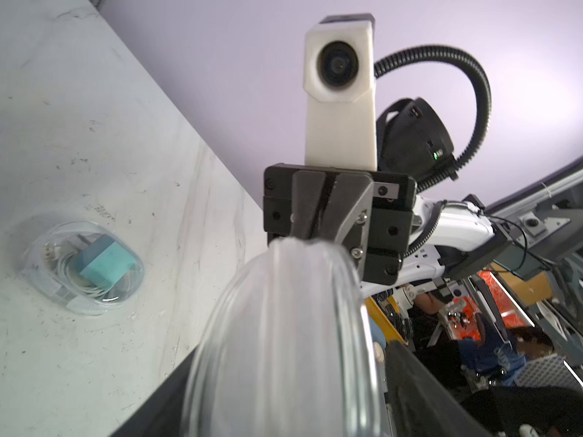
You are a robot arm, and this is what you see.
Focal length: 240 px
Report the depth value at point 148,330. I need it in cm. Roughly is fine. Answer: roughly 32 cm
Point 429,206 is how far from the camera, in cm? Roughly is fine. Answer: roughly 35 cm
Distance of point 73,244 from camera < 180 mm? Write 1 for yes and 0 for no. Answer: 0
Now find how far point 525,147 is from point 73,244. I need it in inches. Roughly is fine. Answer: roughly 37 in
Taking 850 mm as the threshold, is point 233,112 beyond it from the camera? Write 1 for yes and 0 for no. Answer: 0
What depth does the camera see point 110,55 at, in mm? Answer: roughly 531 mm
